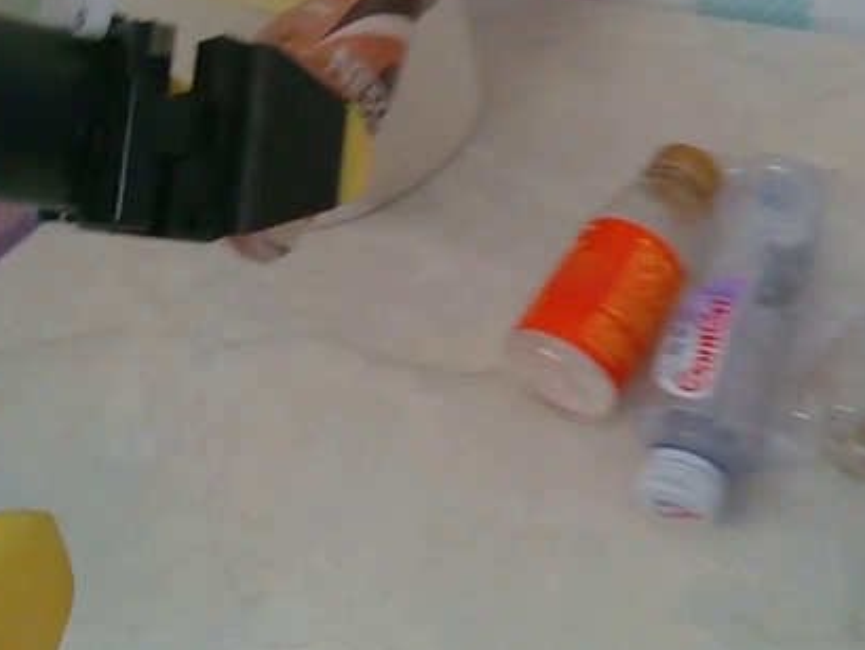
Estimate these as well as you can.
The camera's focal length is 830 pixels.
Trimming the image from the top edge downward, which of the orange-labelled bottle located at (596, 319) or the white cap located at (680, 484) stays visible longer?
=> the white cap
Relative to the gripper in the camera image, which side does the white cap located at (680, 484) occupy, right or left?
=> right
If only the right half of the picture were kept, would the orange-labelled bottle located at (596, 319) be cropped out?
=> no
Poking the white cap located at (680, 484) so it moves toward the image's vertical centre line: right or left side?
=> right
